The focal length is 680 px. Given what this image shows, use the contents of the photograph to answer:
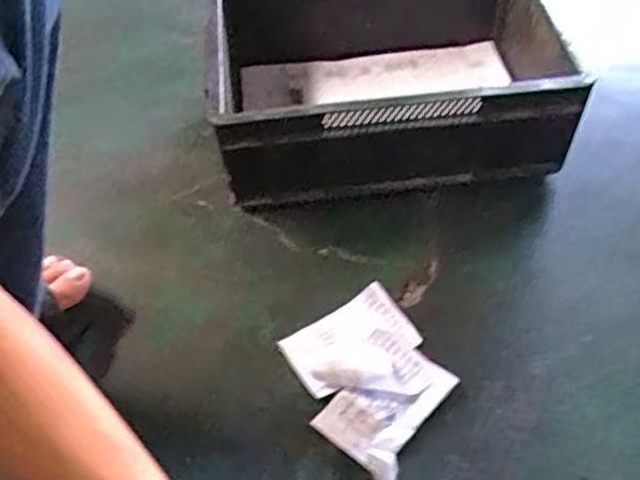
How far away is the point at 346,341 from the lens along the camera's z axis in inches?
21.93

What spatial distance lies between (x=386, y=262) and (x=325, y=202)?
9.2cm

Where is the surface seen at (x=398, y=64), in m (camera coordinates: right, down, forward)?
(0.088, -0.197, 0.784)

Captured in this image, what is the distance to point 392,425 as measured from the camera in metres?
0.514

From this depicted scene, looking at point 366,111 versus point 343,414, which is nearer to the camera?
point 343,414

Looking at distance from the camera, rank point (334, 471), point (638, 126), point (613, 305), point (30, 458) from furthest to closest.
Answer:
1. point (638, 126)
2. point (613, 305)
3. point (334, 471)
4. point (30, 458)

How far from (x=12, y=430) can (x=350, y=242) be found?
1.320 ft

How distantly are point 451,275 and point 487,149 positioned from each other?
12.4cm

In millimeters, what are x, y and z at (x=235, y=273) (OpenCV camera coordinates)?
(-80, 32, 644)

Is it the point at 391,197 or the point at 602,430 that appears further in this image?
the point at 391,197

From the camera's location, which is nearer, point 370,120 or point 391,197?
point 370,120

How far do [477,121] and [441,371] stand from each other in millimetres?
230

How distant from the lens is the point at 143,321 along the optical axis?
62.1 cm

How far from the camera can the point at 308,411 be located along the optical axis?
54.0 cm

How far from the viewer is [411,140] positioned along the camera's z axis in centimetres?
64.1

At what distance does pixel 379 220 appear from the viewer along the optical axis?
676 millimetres

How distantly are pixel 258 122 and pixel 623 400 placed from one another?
36.6 centimetres

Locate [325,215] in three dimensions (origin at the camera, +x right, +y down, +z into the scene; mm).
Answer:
(5, -24, 669)

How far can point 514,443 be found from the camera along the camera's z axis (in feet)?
1.674

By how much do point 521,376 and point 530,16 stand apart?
366 millimetres

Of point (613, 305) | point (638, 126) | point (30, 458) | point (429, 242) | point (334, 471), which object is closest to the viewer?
point (30, 458)

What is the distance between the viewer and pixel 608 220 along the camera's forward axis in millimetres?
667

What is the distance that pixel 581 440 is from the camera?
50.8 centimetres
